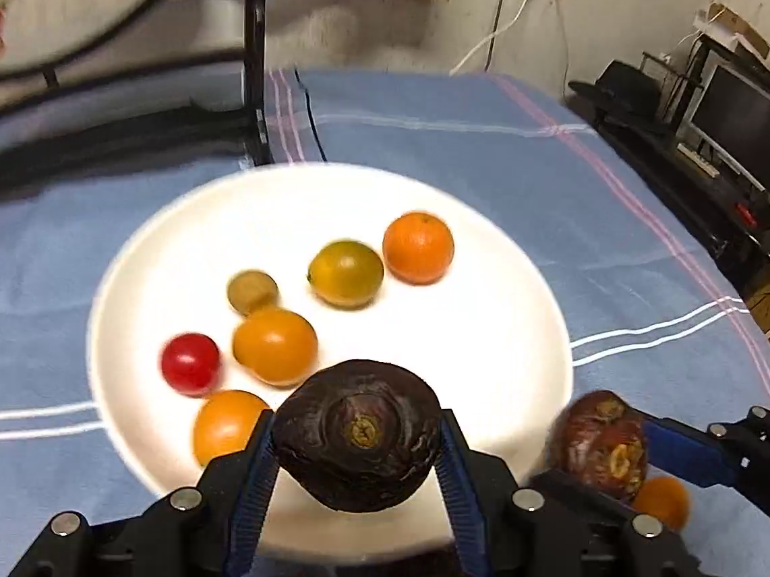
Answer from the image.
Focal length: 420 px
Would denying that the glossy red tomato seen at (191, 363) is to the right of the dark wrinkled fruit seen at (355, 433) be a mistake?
no
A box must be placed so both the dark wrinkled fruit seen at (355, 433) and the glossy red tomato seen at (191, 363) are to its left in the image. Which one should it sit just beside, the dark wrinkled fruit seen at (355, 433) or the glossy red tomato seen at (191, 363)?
the dark wrinkled fruit
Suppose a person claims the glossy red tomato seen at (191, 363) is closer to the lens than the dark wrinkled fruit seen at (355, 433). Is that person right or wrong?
wrong
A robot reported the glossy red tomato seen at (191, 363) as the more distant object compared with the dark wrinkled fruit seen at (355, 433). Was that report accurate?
yes
